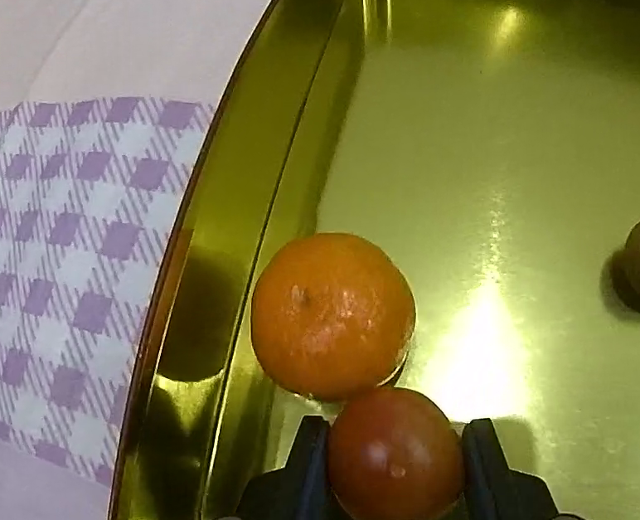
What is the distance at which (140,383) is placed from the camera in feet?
0.321

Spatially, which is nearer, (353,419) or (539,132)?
(353,419)

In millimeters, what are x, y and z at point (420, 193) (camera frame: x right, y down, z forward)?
(31, -21, 156)

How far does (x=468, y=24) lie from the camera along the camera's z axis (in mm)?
180

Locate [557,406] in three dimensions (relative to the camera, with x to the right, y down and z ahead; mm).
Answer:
(64, 40, 125)

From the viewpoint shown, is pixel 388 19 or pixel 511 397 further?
pixel 388 19

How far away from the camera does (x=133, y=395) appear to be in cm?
9.7

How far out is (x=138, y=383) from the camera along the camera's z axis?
0.098 metres

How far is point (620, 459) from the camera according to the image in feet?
0.378

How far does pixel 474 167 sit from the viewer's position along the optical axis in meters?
0.156

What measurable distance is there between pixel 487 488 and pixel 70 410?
13.4 centimetres

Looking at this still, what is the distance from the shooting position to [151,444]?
10.0cm

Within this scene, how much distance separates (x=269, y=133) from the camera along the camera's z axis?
0.485 feet

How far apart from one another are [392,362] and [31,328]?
133 mm

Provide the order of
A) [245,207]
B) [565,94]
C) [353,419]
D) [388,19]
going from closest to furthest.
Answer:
[353,419]
[245,207]
[565,94]
[388,19]

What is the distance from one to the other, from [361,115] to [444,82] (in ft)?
0.106

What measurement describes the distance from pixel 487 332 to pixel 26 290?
164mm

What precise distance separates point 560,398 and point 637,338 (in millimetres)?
30

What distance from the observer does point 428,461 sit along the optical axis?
9.9 centimetres

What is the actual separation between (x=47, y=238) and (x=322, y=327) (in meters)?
0.129

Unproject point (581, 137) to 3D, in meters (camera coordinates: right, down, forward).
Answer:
(0.087, -0.043, 0.153)

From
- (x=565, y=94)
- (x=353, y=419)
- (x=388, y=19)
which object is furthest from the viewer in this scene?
(x=388, y=19)

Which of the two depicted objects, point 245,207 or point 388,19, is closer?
point 245,207
